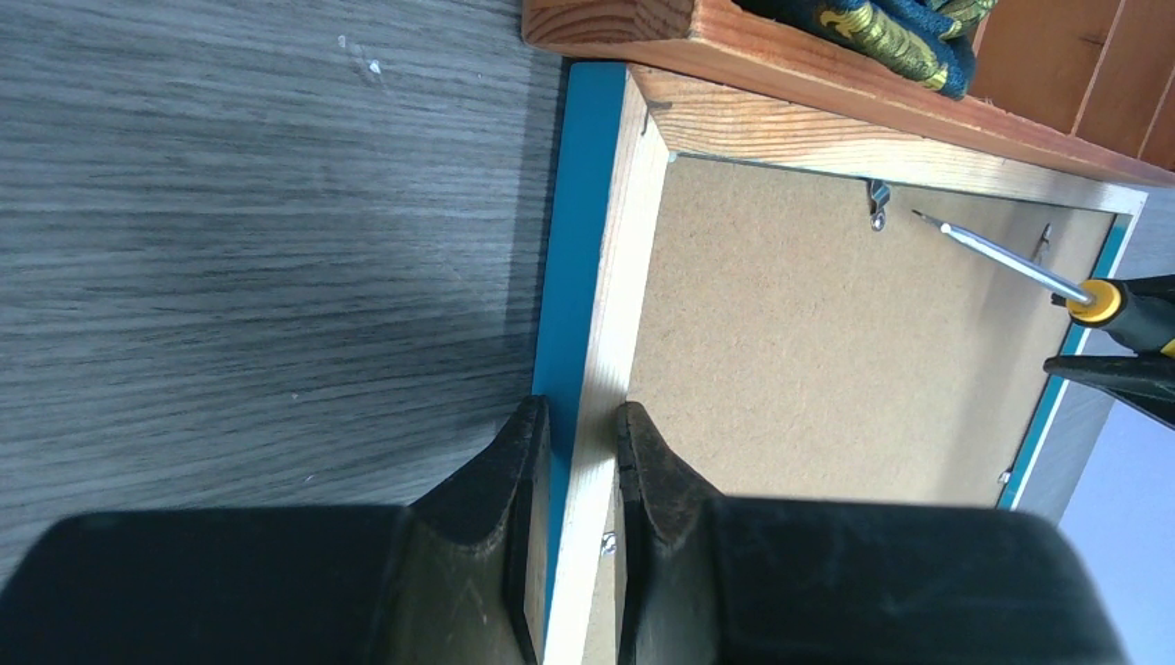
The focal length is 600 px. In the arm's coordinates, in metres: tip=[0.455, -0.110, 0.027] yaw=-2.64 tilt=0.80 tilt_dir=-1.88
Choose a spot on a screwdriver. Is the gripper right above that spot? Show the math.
Screwdriver: pixel (1136, 317)
Going straight down, the gripper lands at: (558, 396)
Offset right in the picture ~ 0.238 m
Offset up in the picture ~ -0.009 m, ignoring height (the point only appears above the landing spot because of the viewpoint)
Picture right, in the arm's axes = (cos(yaw), sin(yaw)) = (cos(-2.64), sin(-2.64)) = (-0.877, -0.481)
Picture up, in the arm's axes = (-sin(yaw), cos(yaw)) = (0.481, -0.877)
Move = offset right * picture right + offset up * picture up = 0.238 * (-0.877, -0.481) + (-0.009) * (0.481, -0.877) = (-0.213, -0.107) m
Target = tip + move = (0.455, -0.110) + (-0.213, -0.107) = (0.242, -0.217) m
Distance to move = sqrt((-0.213)**2 + (-0.107)**2) = 0.238 m
Lined up (within 0.02 m)? 0.238 >= 0.02, so no
